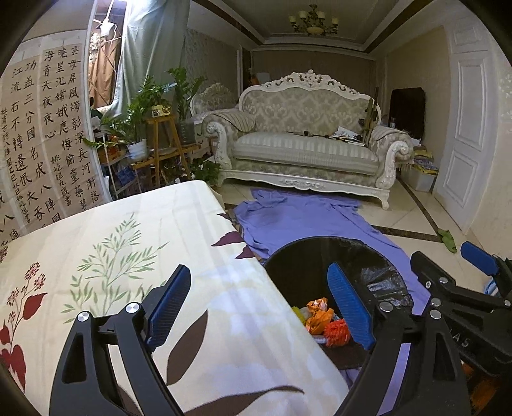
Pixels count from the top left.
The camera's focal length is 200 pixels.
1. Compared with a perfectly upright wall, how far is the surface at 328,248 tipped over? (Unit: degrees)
Roughly 30 degrees
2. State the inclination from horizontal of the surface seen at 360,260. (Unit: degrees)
Roughly 70 degrees
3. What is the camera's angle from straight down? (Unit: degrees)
Roughly 58 degrees
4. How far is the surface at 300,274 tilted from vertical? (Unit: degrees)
Roughly 29 degrees
